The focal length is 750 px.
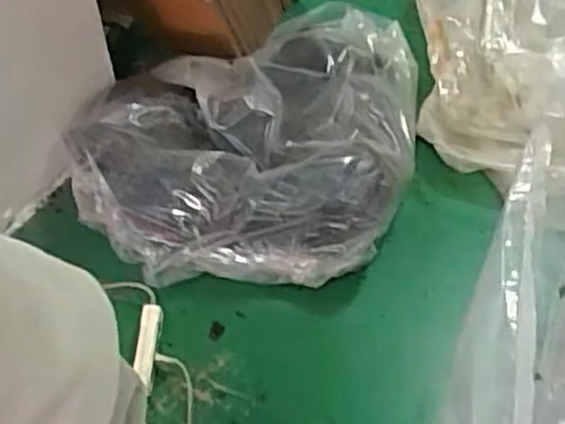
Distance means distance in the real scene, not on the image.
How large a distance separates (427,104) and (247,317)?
0.632 meters

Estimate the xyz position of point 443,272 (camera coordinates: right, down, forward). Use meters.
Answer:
(0.302, 0.112, 1.439)

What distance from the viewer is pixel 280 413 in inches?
51.28

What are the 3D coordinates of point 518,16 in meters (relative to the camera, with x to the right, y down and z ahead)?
(0.573, -0.476, 1.812)

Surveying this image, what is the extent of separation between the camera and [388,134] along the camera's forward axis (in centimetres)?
158.3

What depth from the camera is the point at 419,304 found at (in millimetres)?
1398

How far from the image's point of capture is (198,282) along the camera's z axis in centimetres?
144.2

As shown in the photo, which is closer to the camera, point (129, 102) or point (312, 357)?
point (312, 357)

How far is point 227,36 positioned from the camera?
5.510 ft

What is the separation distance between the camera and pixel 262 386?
1.333m

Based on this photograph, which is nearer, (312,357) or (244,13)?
(312,357)

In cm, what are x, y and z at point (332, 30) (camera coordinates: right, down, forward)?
(12.0, -43.3, 176.2)

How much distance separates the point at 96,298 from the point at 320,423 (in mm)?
1050

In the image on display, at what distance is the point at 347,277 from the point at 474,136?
422 mm

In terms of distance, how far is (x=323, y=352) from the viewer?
1.362 metres

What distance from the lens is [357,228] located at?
1365 millimetres

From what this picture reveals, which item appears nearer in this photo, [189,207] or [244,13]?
[189,207]

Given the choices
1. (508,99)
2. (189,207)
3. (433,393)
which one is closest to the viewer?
(433,393)

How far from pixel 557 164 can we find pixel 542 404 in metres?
0.221

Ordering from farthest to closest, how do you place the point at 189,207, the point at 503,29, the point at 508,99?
the point at 503,29, the point at 508,99, the point at 189,207

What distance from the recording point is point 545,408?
2.175 ft

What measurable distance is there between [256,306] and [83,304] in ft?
3.772

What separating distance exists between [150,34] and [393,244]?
0.777 metres
